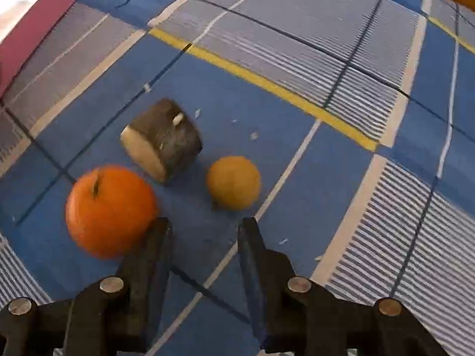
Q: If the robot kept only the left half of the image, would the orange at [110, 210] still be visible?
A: Yes.
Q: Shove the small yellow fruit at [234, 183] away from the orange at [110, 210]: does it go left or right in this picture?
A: Right.
